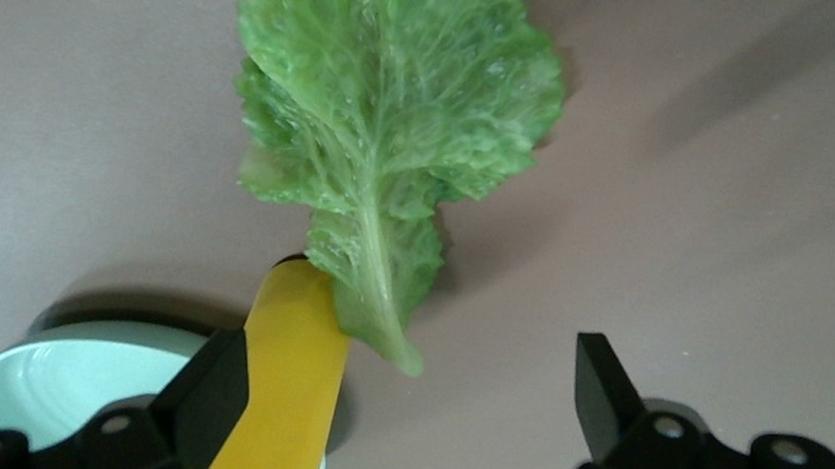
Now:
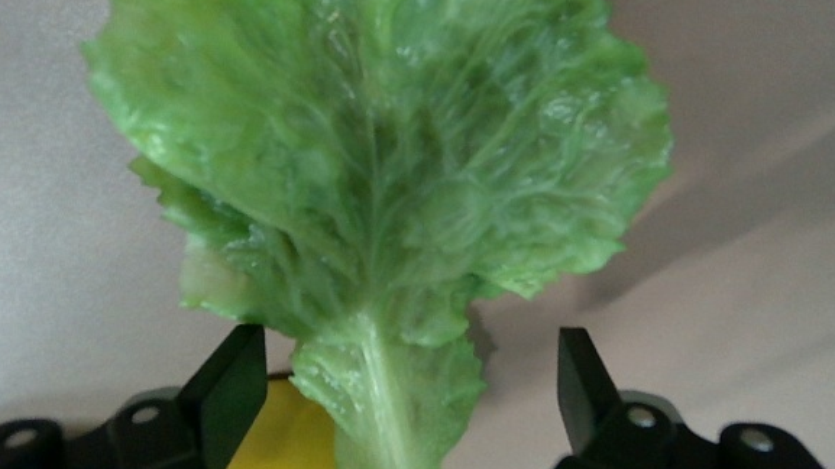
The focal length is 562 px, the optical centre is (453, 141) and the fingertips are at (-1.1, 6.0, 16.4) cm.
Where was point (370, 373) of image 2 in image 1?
[367, 231]
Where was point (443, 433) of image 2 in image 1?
[412, 291]
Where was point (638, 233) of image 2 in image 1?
[547, 173]
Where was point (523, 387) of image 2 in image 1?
[474, 280]
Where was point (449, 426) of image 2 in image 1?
[416, 287]
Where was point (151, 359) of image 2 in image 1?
[211, 236]
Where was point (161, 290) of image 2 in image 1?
[227, 181]
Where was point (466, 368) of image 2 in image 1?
[431, 247]
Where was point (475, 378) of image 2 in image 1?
[436, 254]
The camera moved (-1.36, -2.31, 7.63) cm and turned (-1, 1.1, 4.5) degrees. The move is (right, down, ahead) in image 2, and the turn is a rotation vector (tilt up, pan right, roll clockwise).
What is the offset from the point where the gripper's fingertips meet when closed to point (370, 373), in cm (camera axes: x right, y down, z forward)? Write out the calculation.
Match in image 1: (367, 231)
Lens distortion: small
With the camera's turn undone = (367, 231) rotated by (1, -1.1, -4.5) degrees = (363, 228)
Parallax in y = 228 - 373 = -145 px
Pixels from centre = 228 - 141 = 87 px
Depth = (focal length · move down - pixels from centre · move ahead) / parallax = (562 · (-2.31) - 87 · 7.63) / (-145) = (-1298.22 - 663.81) / (-145) = -1962.03 / (-145) = 13.5 cm
Right of the camera = (x - centre x) · depth / focal length = (370 - 453) · 13.5 / 562 = -2.0 cm
Down from the camera = (y - centre y) · depth / focal length = (373 - 141) · 13.5 / 562 = 5.6 cm
From the fingertips = (right, down, depth) - fingertips = (-2.0, 5.6, 13.5) - (-1.1, 6.0, 16.4) = (-0.9, -0.4, -2.9) cm
Between the fingers? maybe
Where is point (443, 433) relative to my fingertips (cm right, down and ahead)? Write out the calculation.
Match in image 1: (412, 291)
Lens distortion: small
With the camera's turn undone = (412, 291) rotated by (1, -1.1, -4.5) degrees = (413, 284)
Parallax in y = 284 - 433 = -149 px
Pixels from centre = 284 - 141 = 143 px
Depth = (focal length · move down - pixels from centre · move ahead) / parallax = (562 · (-2.31) - 143 · 7.63) / (-149) = (-1298.22 - 1091.09) / (-149) = -2389.31 / (-149) = 16.0 cm
Right of the camera = (x - centre x) · depth / focal length = (443 - 453) · 16.0 / 562 = -0.3 cm
Down from the camera = (y - centre y) · depth / focal length = (433 - 141) · 16.0 / 562 = 8.3 cm
From the fingertips = (right, down, depth) - fingertips = (-0.3, 8.3, 16.0) - (-1.1, 6.0, 16.4) = (0.8, 2.3, -0.4) cm
Between the fingers? no
